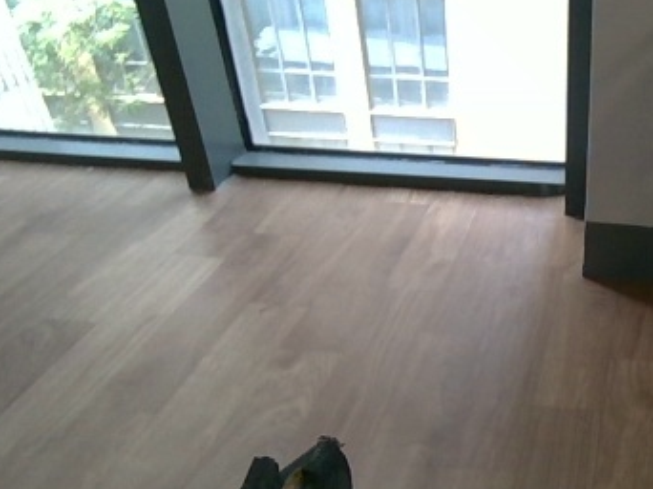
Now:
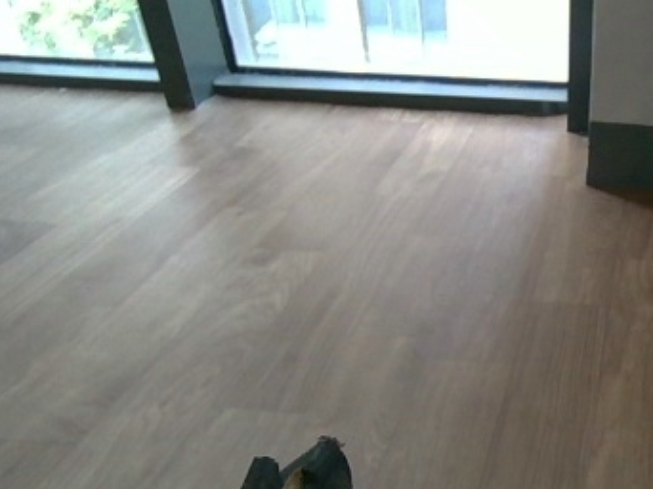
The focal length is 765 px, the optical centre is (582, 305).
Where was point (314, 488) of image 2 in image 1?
on the gripper
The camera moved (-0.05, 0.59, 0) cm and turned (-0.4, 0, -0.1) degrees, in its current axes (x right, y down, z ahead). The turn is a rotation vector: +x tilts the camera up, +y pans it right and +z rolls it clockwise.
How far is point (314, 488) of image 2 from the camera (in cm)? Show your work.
Match in image 1: it moves with the camera, so can't triangulate
Depth ≈ 8.7 cm
